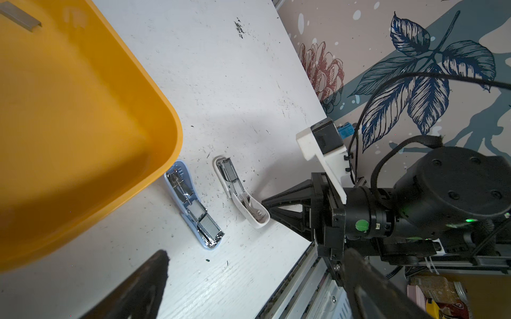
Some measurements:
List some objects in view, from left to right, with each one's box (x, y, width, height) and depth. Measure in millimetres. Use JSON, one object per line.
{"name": "white plastic tool", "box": [213, 156, 57, 72], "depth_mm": 253}
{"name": "gray metal piece", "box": [281, 258, 46, 61], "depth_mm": 274}

